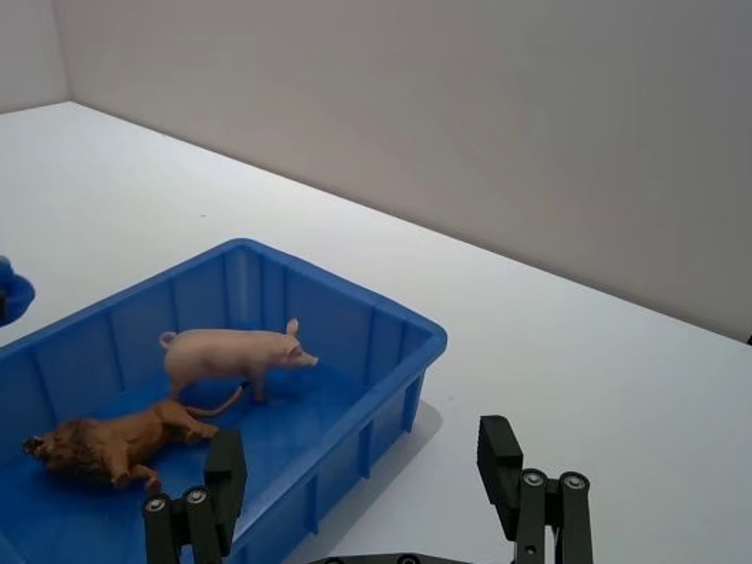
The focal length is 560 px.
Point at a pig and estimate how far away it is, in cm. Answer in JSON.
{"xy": [207, 352], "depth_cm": 34.0}
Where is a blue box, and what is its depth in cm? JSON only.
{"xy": [51, 547], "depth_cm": 27.5}
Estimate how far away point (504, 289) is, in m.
0.50
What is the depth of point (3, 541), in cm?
20.9
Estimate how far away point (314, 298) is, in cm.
37.8
